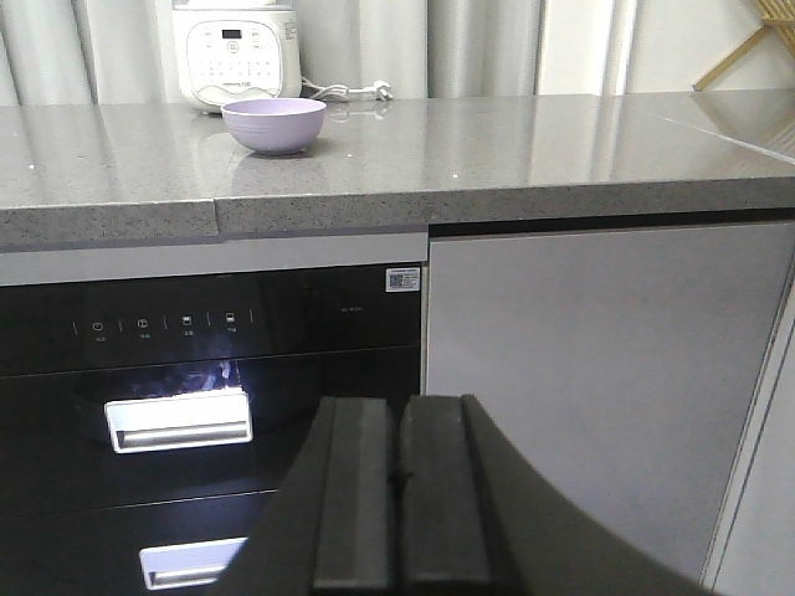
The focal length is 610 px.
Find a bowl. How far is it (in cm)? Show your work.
Pixel: (272, 126)
Opposite edges: (227, 127), (321, 127)
Span in pixels = 321 - 227 = 94 px
Real span ≈ 11.5 cm
Distance from the camera = focal length * real span / span in pixels = 610 * 11.5 / 94 = 74.6 cm
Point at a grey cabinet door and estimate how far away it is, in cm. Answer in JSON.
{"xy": [596, 385], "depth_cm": 80.6}
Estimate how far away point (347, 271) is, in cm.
69.8
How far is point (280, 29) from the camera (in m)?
1.002
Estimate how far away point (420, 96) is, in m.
1.240
